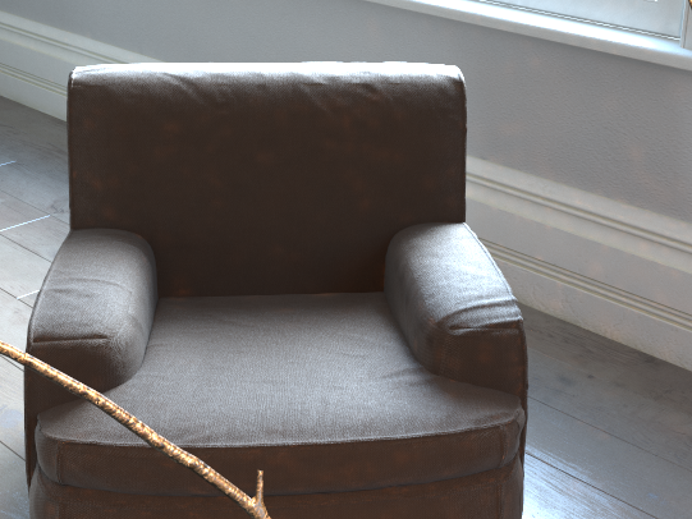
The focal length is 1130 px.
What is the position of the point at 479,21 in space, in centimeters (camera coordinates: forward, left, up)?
(287, -34, 61)

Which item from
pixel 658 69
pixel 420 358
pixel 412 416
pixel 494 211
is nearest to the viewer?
pixel 412 416

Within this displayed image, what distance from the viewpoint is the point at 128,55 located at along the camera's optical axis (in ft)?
13.4

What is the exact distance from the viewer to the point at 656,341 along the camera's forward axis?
2828 millimetres

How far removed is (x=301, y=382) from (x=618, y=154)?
4.22ft

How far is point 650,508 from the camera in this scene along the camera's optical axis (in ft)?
7.53

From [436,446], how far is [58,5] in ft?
10.3

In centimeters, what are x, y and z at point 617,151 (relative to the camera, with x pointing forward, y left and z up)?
(279, -67, 27)

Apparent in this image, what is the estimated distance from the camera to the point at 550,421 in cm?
257

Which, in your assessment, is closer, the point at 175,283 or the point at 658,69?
the point at 175,283

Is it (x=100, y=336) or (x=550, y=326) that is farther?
(x=550, y=326)

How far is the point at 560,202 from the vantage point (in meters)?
2.92

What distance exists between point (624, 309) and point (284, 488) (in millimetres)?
1429

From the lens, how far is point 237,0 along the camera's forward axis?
3.60 m

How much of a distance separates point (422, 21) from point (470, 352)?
4.91 ft

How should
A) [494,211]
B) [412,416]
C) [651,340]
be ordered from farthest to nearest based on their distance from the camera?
[494,211] → [651,340] → [412,416]

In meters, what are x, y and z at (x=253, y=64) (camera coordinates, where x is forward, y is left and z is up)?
(2.29, 0.19, 0.40)

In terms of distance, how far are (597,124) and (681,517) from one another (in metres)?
0.99

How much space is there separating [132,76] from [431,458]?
0.98 m

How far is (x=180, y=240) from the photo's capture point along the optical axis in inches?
88.5

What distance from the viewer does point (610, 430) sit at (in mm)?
2544

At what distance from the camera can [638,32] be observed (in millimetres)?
2694
